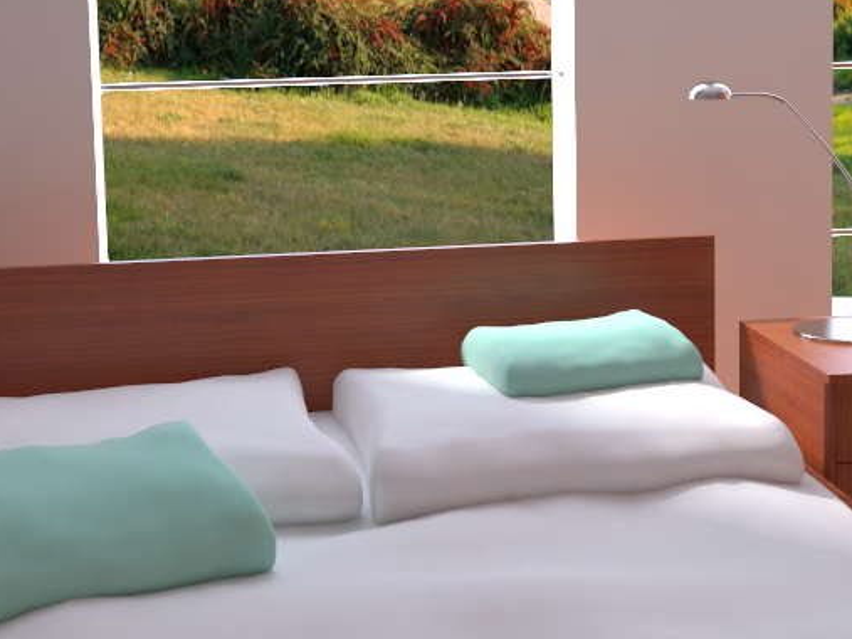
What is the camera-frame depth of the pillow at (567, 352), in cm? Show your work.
Edges: (467, 366), (691, 341)
Actual size parallel to the image plane ≈ 35.6 cm
Size in pixels = sqrt((691 - 467)^2 + (366 - 341)^2) = 225 px
Focal length ≈ 1490 px
Depth = focal length * actual size / size in pixels = 1490 * 35.6 / 225 = 235.8 cm
